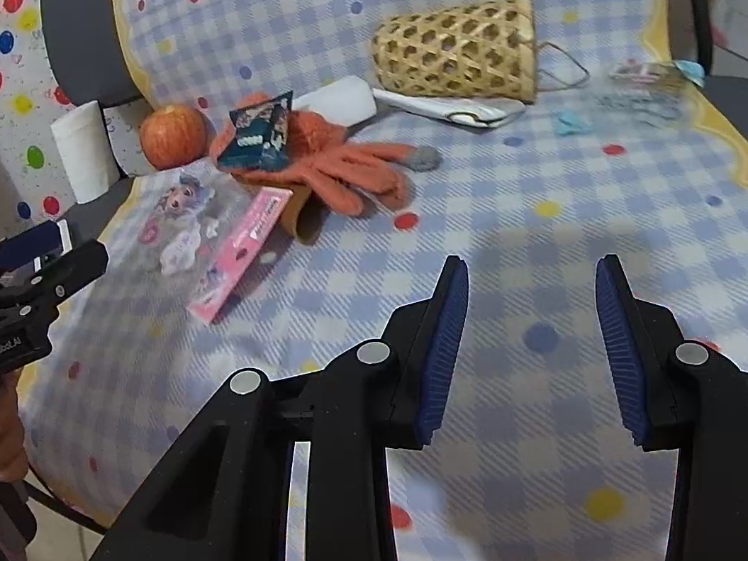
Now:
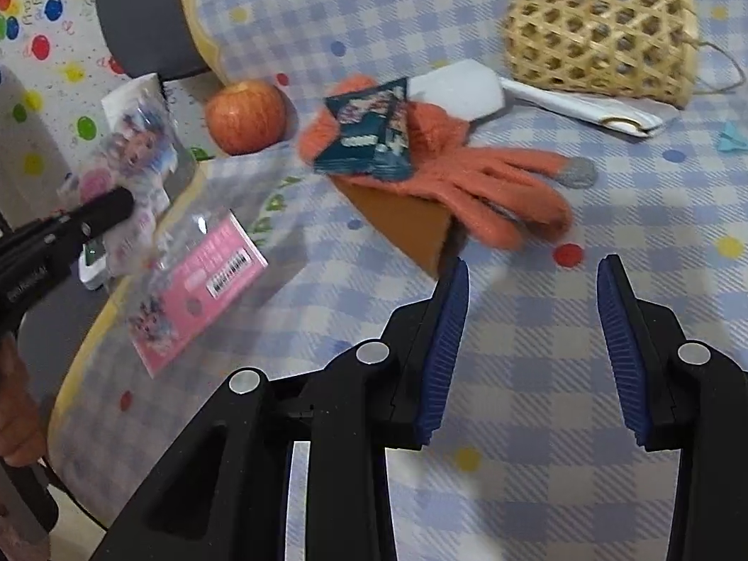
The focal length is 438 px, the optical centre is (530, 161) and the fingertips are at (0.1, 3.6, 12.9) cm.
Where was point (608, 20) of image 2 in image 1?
[455, 31]
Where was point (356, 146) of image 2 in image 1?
[247, 145]
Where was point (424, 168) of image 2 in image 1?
[300, 161]
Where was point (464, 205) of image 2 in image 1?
[323, 184]
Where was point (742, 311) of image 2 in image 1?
[549, 259]
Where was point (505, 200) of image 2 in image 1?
[356, 179]
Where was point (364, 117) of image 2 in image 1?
[253, 122]
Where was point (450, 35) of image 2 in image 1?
[335, 55]
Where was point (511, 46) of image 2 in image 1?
[377, 60]
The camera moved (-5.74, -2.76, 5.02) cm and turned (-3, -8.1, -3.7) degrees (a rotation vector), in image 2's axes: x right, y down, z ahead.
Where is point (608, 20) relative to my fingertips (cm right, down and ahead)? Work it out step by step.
Same point in image 1: (455, 31)
Lens distortion: too large to triangulate
Depth ≈ 28.1 cm
Right of the camera ≈ 5.3 cm
Down from the camera ≈ -9.4 cm
From the fingertips = (right, down, depth) - fingertips = (5.3, -9.4, 28.1) - (0.1, 3.6, 12.9) = (5.2, -13.0, 15.2) cm
Between the fingers? no
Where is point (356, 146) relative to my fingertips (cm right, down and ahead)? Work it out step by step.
Same point in image 1: (247, 145)
Lens distortion: too large to triangulate
Depth ≈ 22.4 cm
Right of the camera ≈ -9.4 cm
Down from the camera ≈ -0.8 cm
From the fingertips = (right, down, depth) - fingertips = (-9.4, -0.8, 22.4) - (0.1, 3.6, 12.9) = (-9.5, -4.4, 9.5) cm
Between the fingers? no
